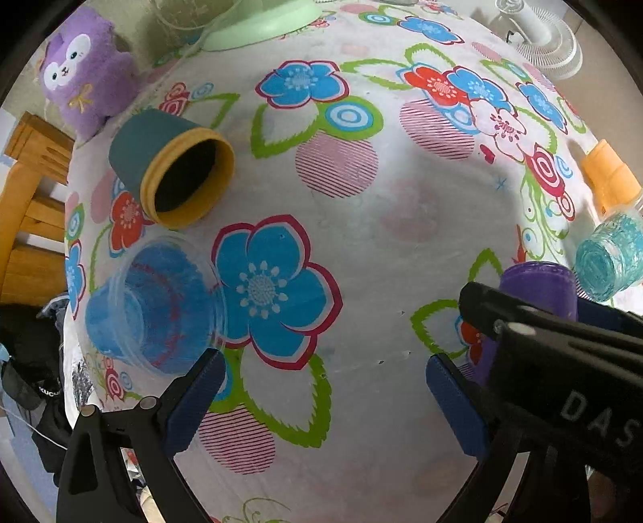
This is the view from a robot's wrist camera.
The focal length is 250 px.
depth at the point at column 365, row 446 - 12.9 centimeters
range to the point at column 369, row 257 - 14.2 centimeters
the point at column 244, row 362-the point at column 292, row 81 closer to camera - the point at column 244, row 362
